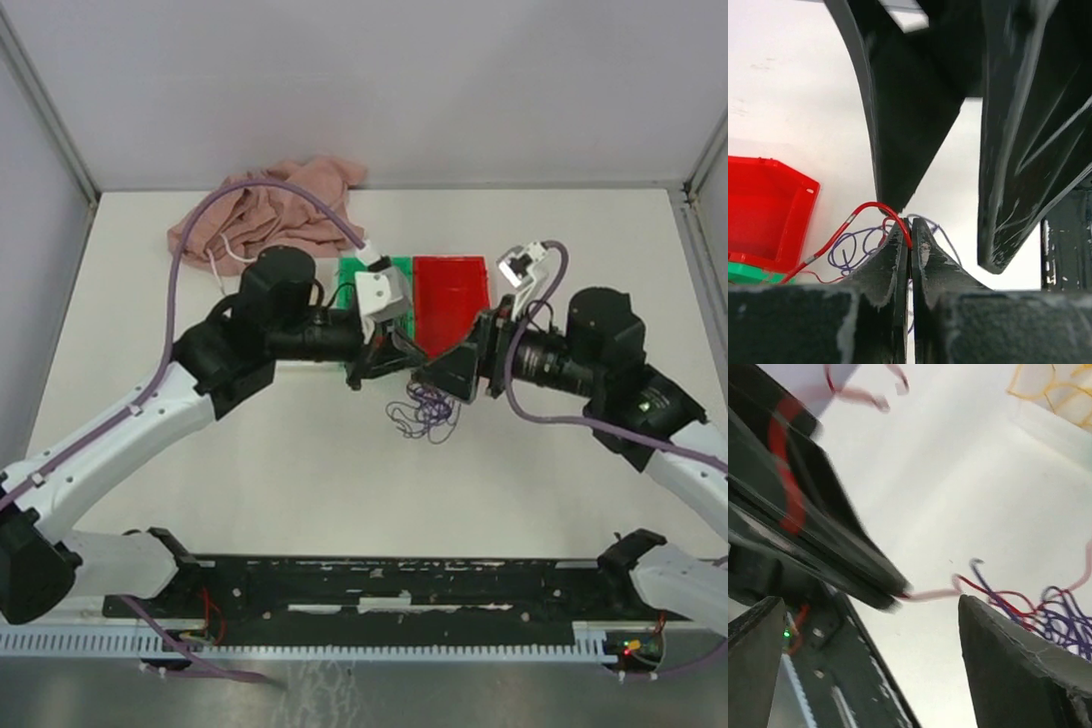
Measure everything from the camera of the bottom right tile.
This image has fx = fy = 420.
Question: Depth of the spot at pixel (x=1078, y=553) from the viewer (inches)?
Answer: That's 15.6 in.

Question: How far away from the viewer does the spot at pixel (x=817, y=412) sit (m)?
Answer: Approximately 0.782 m.

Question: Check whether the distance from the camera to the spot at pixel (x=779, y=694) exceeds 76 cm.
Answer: no

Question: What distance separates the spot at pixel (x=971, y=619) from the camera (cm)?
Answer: I'd say 13.1 cm.

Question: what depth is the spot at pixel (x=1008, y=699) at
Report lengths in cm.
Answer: About 9.7 cm.

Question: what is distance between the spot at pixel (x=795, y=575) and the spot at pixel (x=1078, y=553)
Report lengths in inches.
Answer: Close to 13.8 in.

